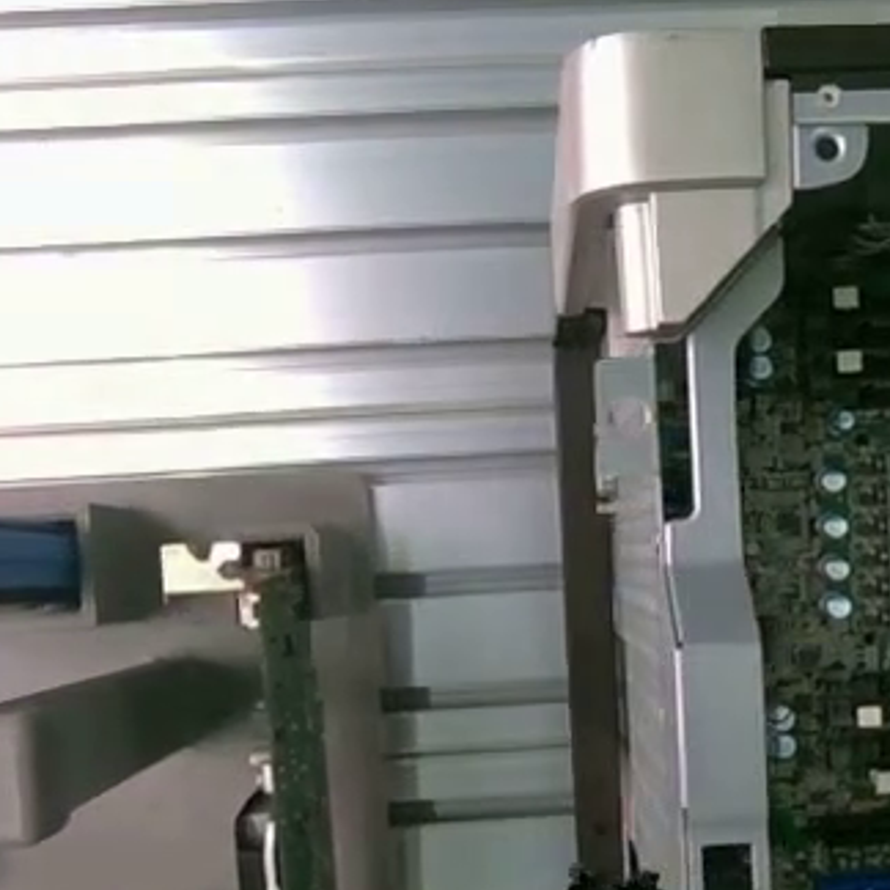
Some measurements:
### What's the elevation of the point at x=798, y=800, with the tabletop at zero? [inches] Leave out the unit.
0.6

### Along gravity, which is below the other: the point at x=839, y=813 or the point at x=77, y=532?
point at x=839, y=813

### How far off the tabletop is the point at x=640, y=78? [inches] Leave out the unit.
6.5

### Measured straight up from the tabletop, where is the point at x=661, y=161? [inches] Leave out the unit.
6.5

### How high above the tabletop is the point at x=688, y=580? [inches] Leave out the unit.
6.1

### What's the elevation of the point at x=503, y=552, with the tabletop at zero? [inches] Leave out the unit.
0.0

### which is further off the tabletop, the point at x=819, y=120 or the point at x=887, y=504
point at x=819, y=120

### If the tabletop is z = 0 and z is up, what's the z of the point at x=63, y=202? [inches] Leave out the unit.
0.0

